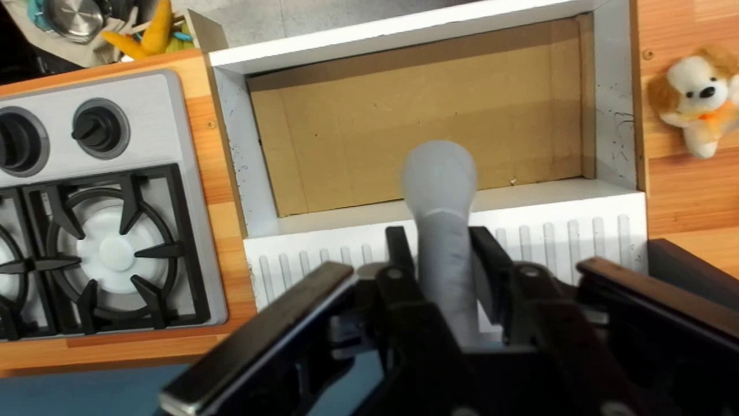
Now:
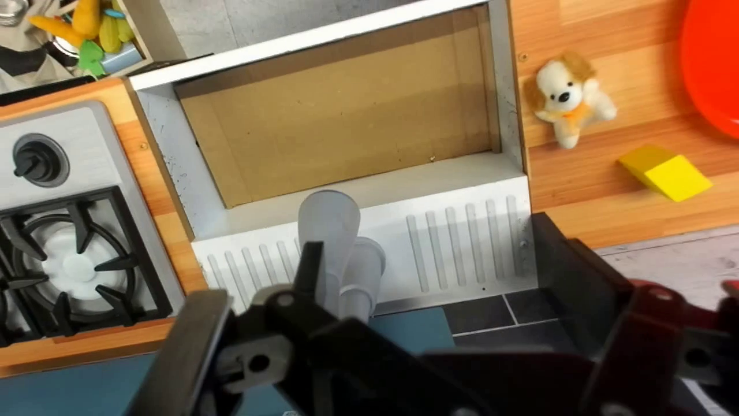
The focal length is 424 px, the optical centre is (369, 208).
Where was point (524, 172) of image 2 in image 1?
[639, 189]
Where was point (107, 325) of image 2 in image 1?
[135, 326]
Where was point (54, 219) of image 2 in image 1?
[102, 193]
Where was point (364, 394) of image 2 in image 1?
on the gripper
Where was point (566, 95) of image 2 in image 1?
[710, 89]
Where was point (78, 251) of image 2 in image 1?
[121, 231]
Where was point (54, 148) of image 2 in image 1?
[118, 115]
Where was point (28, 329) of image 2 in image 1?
[43, 324]
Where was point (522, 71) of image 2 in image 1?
[646, 71]
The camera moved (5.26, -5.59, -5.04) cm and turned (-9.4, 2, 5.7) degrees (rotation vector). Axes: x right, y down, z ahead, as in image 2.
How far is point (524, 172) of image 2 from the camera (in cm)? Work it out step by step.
Match in image 1: (639, 189)
Lens distortion: small
Without the rotation = (639, 189) rotated by (9.4, -2, -5.7) degrees = (619, 93)
Disparity in x = 619 - 524 = 95 px
Pixels from centre = 619 - 369 = 250 px
Depth = (focal length × move right - pixels from centre × move ahead) / disparity = (424 × 5.26 - 250 × (-5.04)) / 95 = (2230.24 - (-1260)) / 95 = 3490.24 / 95 = 36.7 cm
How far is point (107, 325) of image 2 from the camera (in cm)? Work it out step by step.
Match in image 1: (135, 326)
Lens distortion: small
Without the rotation = (135, 326) rotated by (9.4, -2, -5.7) degrees = (134, 278)
Disparity in y = 278 - 325 = -47 px
Pixels from centre = 278 - 208 = 70 px
Depth = (focal length × move down - pixels from centre × move ahead) / disparity = (424 × (-5.59) - 70 × (-5.04)) / (-47) = (-2370.16 - (-352.8)) / (-47) = -2017.36 / (-47) = 42.9 cm
